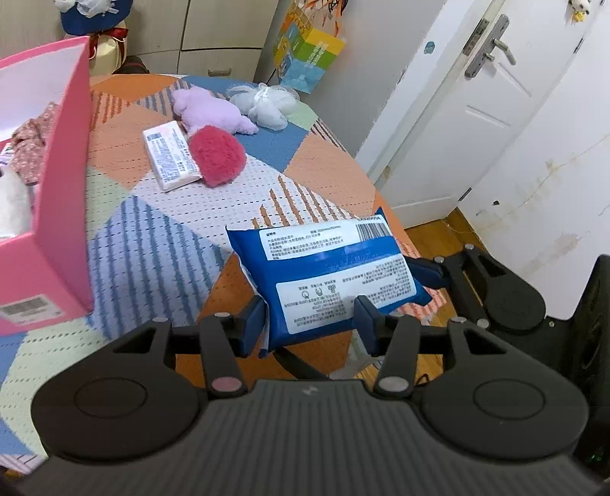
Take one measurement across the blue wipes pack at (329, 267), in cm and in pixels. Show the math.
Physical size ≈ 7.2 cm
Edge pixels: (316, 222), (347, 330)
Apparent size = √((347 − 316)² + (330 − 222)²) = 112 px
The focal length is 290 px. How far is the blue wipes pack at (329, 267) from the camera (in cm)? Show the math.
Depth = focal length × physical size ÷ apparent size = 290 × 7.2 ÷ 112 = 18.6 cm
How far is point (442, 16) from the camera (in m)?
0.437
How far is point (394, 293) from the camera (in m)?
0.176
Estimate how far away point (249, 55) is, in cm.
96.6
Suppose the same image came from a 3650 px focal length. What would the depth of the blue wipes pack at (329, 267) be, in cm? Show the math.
Depth = focal length × physical size ÷ apparent size = 3650 × 7.2 ÷ 112 = 234.6 cm
